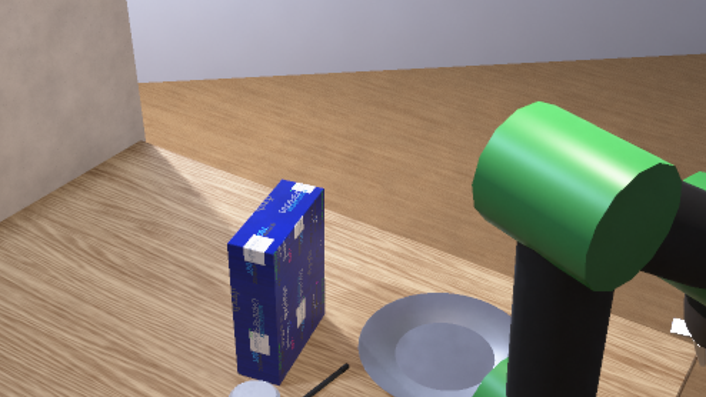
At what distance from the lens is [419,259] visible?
1.34 meters

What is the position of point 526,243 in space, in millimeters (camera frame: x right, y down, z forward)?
(125, 33, 646)

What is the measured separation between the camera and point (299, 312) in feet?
3.69

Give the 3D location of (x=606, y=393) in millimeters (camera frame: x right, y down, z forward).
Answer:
(316, 243, 1109)

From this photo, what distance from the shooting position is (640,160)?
59.4 centimetres

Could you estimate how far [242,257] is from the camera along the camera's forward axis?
1022 millimetres

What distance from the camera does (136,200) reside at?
1.46m

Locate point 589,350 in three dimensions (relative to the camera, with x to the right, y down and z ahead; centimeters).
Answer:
(18.4, 11.9, 69.5)

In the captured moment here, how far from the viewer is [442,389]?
3.630 ft

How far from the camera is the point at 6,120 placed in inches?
53.46

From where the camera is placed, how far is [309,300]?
1.15 m

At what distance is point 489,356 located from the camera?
1.16 metres
